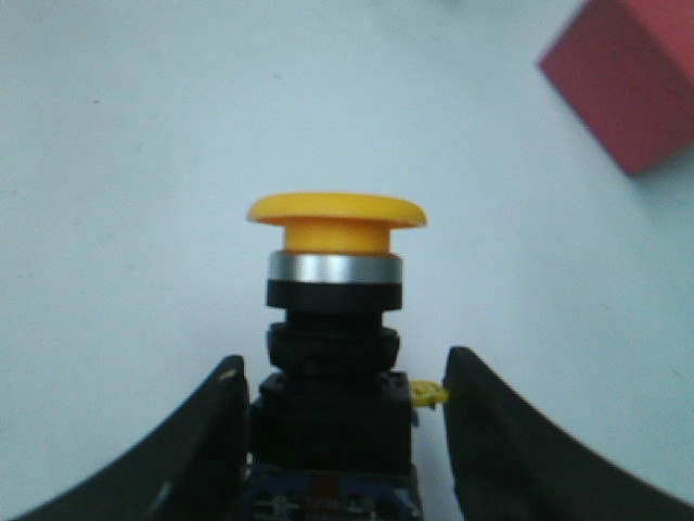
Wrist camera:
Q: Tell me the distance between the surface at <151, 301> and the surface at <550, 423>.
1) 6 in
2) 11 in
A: 1)
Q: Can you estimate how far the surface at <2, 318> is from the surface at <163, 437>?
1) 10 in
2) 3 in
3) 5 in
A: 3)
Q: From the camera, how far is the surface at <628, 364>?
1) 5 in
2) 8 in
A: 2)
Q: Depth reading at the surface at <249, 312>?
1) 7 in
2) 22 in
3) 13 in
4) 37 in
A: 1)
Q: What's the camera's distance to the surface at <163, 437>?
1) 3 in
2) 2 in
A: 1)
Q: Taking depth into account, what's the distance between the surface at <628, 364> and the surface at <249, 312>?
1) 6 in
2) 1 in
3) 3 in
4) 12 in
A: 1)
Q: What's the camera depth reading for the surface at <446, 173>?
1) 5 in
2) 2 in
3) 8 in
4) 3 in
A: 3)
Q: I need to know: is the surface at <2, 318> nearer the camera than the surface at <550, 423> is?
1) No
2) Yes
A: 1)
